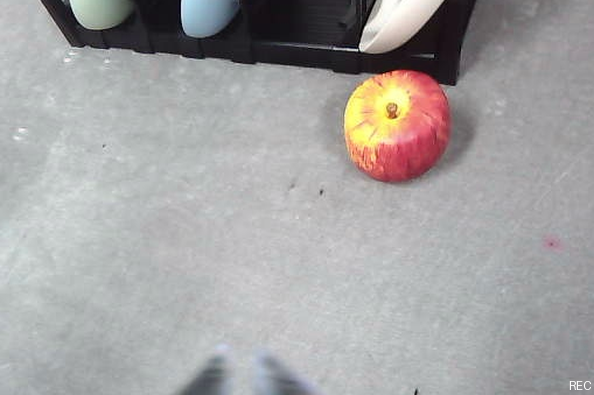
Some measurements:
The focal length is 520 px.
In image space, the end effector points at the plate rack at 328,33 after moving up.
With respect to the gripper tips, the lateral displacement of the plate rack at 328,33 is 7.7 cm to the right.
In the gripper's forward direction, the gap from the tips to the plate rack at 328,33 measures 39.8 cm.
